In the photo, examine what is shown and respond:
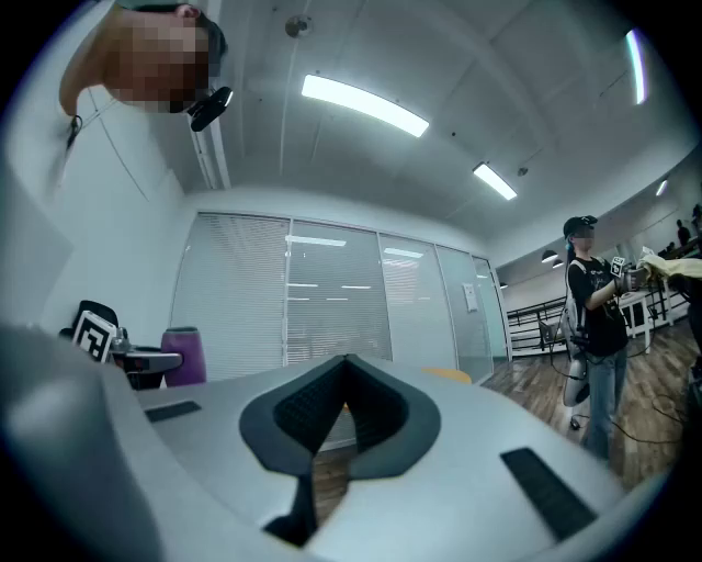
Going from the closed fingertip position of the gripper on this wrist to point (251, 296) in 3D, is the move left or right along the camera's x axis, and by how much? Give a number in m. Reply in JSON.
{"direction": "left", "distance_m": 0.906}

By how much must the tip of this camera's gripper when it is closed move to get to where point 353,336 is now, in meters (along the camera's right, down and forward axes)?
(0.055, 0.563, 1.539)

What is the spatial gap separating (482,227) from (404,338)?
3.99 m

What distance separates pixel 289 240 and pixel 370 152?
1.94 m

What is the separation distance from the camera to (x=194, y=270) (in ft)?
4.17

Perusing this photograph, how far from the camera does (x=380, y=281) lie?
1.96 m

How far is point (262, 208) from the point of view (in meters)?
1.72

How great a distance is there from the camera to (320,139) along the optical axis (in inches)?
79.61

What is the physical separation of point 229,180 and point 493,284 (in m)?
5.13

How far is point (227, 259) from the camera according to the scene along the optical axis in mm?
1429

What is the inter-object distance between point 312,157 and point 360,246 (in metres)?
1.57

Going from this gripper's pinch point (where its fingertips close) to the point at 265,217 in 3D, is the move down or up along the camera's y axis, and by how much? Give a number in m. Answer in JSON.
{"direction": "up", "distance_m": 0.718}

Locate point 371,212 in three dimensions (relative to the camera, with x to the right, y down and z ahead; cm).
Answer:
(31.9, -92.3, 227.9)

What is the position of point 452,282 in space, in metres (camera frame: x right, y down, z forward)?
(1.698, 0.100, 2.463)

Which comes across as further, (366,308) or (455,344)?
(455,344)

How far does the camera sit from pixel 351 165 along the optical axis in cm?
244.9

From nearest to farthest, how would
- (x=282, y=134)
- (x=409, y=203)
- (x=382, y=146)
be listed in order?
(x=282, y=134) → (x=382, y=146) → (x=409, y=203)

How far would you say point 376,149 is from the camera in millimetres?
2213

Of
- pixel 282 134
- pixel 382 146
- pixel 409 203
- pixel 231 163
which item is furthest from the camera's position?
pixel 409 203

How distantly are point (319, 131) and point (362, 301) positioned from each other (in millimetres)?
2384

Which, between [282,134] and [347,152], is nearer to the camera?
[282,134]

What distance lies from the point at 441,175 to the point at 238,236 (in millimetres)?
3384

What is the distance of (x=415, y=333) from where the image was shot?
75.05 inches

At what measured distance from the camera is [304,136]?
6.305ft

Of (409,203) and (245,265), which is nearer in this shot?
(245,265)

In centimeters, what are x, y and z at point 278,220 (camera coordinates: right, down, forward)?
(-81.0, -64.5, 175.2)

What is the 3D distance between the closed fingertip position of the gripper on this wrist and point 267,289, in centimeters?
159.2
